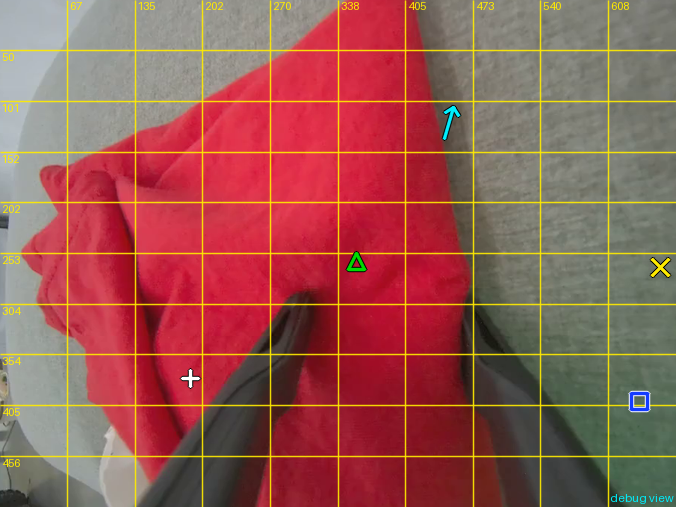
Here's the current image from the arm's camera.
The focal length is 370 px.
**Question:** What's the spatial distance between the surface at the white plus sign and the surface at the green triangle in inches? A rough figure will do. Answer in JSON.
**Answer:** {"answer_in": 3}

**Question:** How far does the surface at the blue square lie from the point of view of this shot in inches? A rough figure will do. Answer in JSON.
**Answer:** {"answer_in": 3}

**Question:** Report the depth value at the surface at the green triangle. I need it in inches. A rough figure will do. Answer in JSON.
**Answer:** {"answer_in": 4}

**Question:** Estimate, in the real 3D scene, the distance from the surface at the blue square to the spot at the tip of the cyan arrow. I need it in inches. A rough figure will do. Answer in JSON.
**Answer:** {"answer_in": 3}

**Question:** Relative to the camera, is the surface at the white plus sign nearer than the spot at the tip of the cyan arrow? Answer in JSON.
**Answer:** {"answer": false}

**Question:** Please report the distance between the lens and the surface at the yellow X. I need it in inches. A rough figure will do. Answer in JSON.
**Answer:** {"answer_in": 3}

